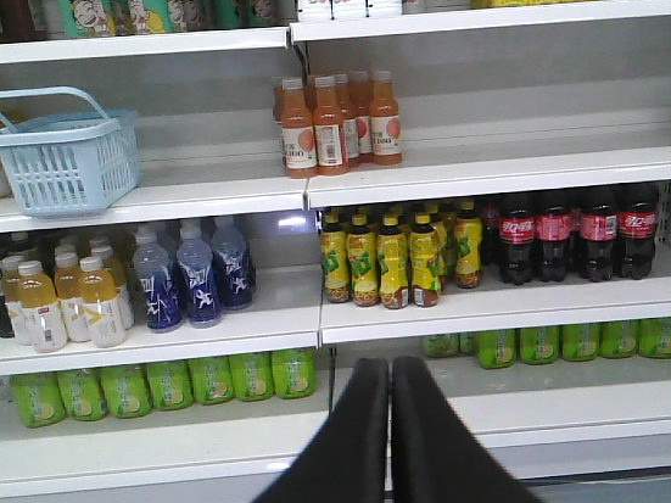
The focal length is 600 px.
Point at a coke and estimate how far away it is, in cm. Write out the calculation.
Pixel: (516, 212)
Endpoints: (499, 239), (533, 239)
Size in pixels = 533 - 499 = 34 px
Actual size: about 7.5 cm
Distance from the camera = focal length * actual size / size in pixels = 600 * 7.5 / 34 = 132.4 cm
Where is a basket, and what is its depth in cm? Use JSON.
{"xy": [70, 163], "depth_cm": 104.2}
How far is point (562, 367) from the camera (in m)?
1.51
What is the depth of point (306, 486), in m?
0.07
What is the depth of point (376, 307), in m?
1.33
